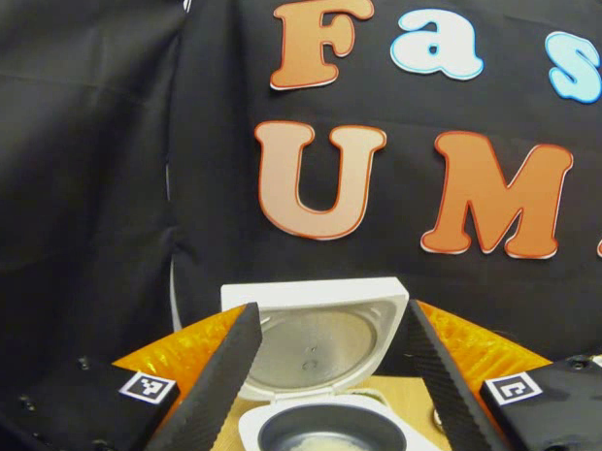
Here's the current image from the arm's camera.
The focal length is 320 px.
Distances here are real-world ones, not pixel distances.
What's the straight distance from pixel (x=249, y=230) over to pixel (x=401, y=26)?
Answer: 763 mm
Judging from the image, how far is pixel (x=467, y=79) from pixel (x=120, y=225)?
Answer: 979 mm
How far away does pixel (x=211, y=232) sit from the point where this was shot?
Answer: 883 mm
